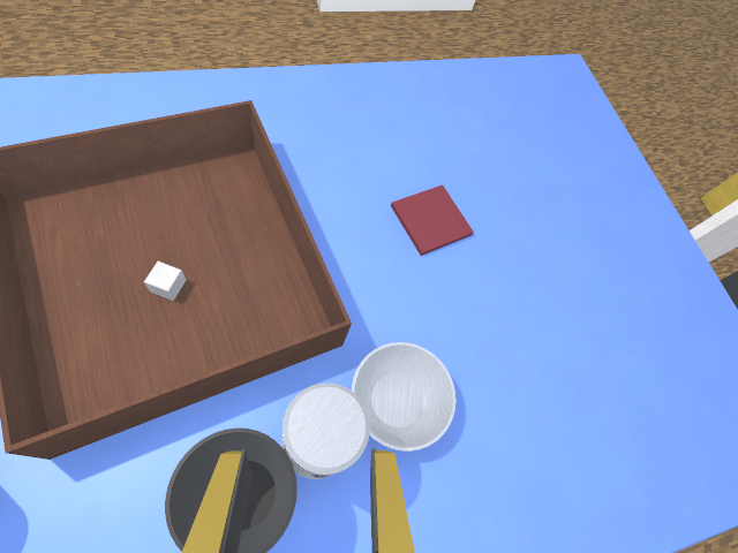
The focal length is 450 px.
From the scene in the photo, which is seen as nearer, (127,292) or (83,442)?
(83,442)

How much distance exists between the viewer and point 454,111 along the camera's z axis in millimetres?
679

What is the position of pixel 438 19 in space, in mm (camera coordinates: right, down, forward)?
(311, -1150, 2024)

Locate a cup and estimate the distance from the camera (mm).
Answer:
(264, 490), 417 mm

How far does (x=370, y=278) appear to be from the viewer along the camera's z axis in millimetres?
535

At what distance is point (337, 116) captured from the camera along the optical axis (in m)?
0.634

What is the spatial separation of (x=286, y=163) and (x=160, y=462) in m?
0.370

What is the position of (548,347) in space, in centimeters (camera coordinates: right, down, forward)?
(21.2, 8.4, 53.6)

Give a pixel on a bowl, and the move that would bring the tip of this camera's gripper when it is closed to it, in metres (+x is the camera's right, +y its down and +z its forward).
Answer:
[405, 395], offset (0.053, 0.078, 0.360)

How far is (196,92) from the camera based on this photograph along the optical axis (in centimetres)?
61.0

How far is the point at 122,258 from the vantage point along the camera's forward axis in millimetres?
490

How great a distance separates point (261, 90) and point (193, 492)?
50.9 centimetres

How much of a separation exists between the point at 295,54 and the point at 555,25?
4.178ft

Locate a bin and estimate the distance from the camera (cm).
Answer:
(103, 255), 48.8 cm

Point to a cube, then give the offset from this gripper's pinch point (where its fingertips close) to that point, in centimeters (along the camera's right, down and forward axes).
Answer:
[165,280], offset (-19.1, -4.4, 34.3)

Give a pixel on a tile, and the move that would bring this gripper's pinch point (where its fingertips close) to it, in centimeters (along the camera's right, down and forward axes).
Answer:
(431, 219), offset (9.5, -12.1, 45.9)

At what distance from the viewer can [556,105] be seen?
725mm

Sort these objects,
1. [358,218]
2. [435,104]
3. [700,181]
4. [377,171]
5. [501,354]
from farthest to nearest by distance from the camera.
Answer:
[700,181] > [435,104] > [377,171] > [358,218] > [501,354]

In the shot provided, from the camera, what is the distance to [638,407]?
0.523m

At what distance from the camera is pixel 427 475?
17.77 inches

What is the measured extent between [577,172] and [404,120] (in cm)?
26.6

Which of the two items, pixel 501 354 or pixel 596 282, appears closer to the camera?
pixel 501 354

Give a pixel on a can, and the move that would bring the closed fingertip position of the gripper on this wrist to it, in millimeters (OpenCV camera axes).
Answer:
[324,430], offset (-18, 66, 219)
